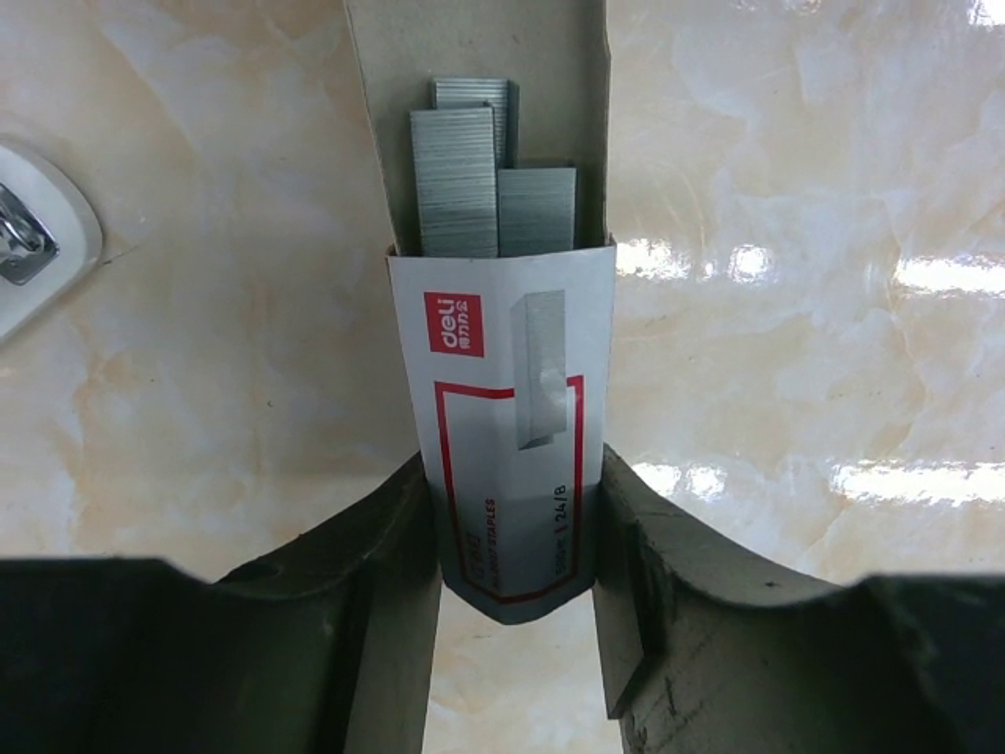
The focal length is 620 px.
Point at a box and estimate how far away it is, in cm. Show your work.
Position in the image: (504, 336)
Opposite edges: (397, 314), (613, 295)
Apparent size = sqrt((613 - 397)^2 + (314 - 295)^2) = 217 px
Actual size: about 3.5 cm
Distance = focal length * actual size / apparent size = 620 * 3.5 / 217 = 10.0 cm
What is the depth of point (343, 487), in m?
0.152
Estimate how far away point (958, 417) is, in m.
0.160
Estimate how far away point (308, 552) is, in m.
0.082
